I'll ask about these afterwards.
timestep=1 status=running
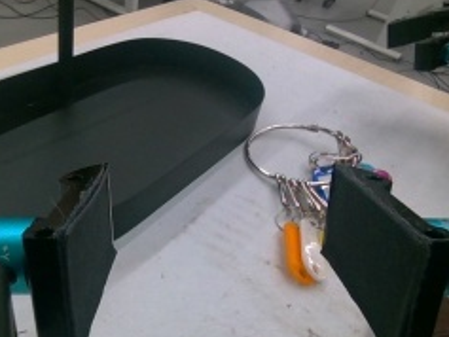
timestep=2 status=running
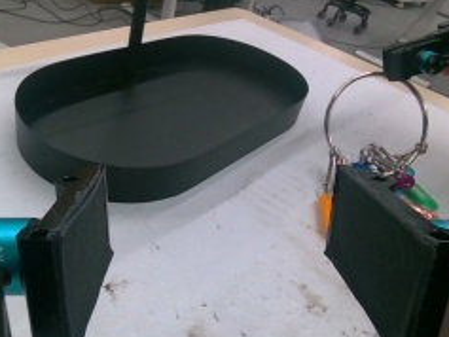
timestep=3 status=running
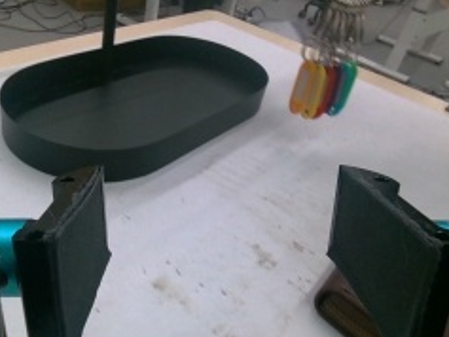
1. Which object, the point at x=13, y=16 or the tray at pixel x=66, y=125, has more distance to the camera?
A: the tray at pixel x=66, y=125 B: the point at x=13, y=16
B
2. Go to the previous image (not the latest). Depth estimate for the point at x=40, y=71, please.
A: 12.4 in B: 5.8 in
A
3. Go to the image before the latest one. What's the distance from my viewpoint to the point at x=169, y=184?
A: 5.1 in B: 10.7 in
B
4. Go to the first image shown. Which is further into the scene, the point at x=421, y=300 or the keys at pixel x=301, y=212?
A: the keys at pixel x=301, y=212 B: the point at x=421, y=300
A
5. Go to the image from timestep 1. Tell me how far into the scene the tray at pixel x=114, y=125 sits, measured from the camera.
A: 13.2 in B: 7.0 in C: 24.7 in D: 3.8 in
A
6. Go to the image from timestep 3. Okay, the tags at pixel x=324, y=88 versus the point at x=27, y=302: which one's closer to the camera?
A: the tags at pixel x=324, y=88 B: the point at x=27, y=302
B
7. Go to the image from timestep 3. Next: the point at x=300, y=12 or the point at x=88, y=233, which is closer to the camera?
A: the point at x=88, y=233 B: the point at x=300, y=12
A
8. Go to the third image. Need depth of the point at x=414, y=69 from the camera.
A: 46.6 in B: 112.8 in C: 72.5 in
B
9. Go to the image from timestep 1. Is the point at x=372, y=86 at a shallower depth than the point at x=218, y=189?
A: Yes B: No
B
